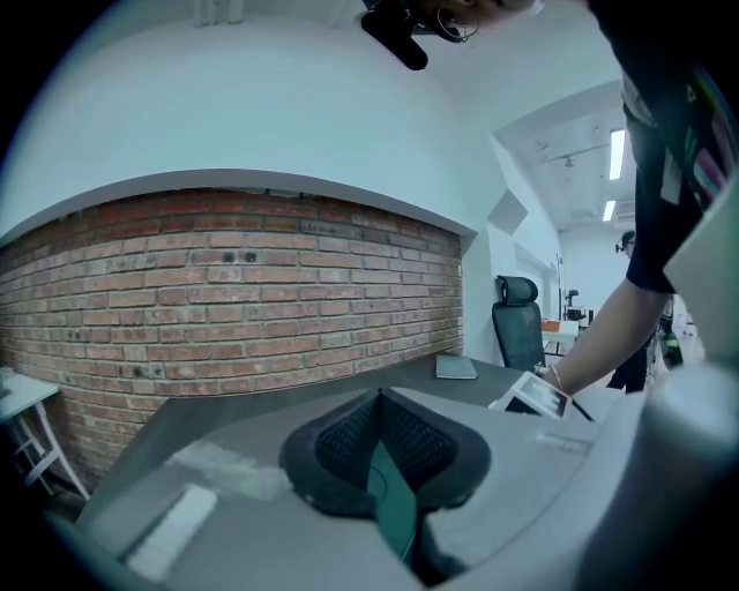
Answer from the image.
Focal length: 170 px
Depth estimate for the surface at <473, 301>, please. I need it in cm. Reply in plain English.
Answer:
Around 92.5 centimeters.
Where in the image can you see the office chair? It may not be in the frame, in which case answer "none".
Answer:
<516, 335>
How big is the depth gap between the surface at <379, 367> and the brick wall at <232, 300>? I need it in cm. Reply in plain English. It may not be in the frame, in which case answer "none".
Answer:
Around 25.1 centimeters deeper.
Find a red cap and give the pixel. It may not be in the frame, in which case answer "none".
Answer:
none
